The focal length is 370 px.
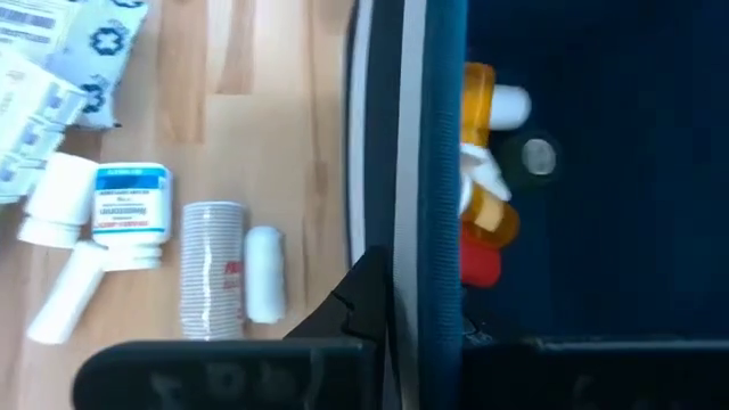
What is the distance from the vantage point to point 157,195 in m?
0.297

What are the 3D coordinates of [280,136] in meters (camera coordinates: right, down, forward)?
(-0.078, -0.066, 0.355)

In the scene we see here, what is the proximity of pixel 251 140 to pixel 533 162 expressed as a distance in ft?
0.830

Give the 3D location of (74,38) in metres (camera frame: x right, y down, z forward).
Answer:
(-0.232, -0.134, 0.296)

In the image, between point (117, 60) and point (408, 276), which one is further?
point (117, 60)

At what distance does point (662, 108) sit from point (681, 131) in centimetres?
2.1

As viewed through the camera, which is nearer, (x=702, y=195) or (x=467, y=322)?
(x=467, y=322)

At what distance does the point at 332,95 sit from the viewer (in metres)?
0.368

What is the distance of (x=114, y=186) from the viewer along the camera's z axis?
11.37 inches

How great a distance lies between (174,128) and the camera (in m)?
0.342

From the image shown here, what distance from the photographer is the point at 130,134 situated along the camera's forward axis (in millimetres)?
335

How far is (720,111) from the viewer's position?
9.13 inches

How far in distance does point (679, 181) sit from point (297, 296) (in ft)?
1.001

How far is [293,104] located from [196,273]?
0.591 ft

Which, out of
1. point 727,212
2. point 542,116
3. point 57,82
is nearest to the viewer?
point 727,212

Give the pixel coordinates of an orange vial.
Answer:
(481,92)

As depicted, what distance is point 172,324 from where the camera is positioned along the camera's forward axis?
318mm

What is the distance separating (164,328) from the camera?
31.7 cm
